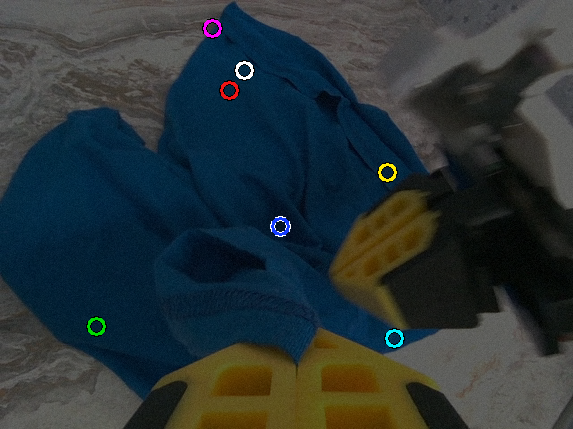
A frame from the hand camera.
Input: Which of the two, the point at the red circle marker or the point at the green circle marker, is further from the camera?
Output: the point at the red circle marker
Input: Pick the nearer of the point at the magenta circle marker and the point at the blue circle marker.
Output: the point at the blue circle marker
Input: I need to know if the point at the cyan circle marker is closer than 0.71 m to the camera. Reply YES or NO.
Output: YES
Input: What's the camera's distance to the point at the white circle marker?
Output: 0.406 m
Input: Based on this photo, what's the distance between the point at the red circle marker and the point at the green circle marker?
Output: 0.271 m
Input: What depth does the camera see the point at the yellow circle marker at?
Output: 0.385 m
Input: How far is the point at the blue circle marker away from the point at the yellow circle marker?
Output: 0.144 m
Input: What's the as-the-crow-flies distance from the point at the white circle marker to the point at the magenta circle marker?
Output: 0.087 m
